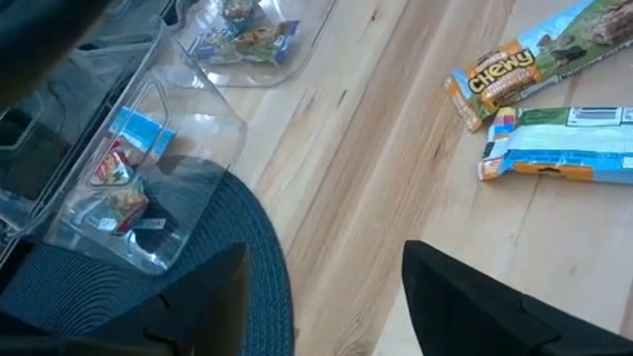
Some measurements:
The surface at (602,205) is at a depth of 190 millimetres.
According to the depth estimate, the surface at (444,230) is 220 millimetres from the camera.
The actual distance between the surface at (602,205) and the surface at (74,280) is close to 394 millimetres.
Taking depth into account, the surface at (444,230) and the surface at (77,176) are 205 millimetres apart.
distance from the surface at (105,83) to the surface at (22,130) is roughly 105 millimetres
